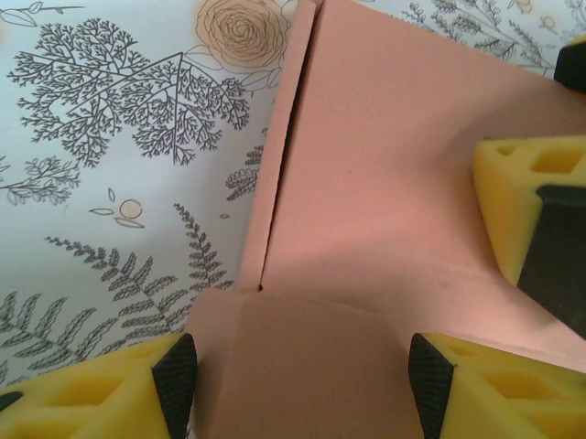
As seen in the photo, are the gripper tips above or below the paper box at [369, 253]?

In the photo, the gripper tips are below the paper box at [369, 253].

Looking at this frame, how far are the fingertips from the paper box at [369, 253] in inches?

My estimate: 1.3 inches.

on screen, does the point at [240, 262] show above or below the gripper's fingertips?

In the photo, the point at [240, 262] is above the gripper's fingertips.

